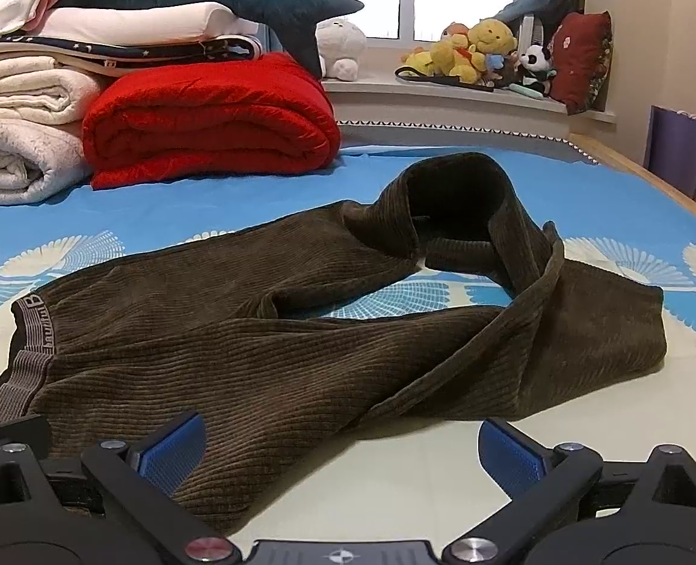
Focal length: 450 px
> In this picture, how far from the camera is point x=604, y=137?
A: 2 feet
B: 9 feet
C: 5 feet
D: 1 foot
C
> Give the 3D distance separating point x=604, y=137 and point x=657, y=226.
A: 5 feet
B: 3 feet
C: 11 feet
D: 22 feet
B
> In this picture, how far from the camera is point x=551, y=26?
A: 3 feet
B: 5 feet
B
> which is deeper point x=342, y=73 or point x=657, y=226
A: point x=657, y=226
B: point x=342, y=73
B
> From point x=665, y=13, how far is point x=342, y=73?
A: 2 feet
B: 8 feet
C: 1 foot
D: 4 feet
D
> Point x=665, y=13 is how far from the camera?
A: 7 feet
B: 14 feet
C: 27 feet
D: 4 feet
D
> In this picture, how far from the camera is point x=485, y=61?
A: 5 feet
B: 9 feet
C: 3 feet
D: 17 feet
A
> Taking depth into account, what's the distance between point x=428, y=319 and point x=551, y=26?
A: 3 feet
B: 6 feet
B
